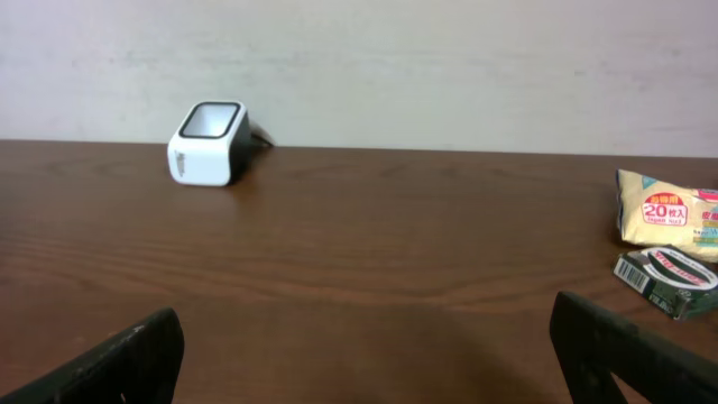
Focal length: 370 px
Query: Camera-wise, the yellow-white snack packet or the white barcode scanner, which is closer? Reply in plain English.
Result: The yellow-white snack packet, I think.
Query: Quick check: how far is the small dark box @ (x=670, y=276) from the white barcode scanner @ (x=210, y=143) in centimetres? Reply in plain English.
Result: Straight line: 51.9 cm.
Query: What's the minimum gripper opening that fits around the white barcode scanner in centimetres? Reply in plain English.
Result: 11.5 cm, roughly.
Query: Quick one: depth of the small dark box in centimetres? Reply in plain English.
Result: Somewhere near 31.6 cm.
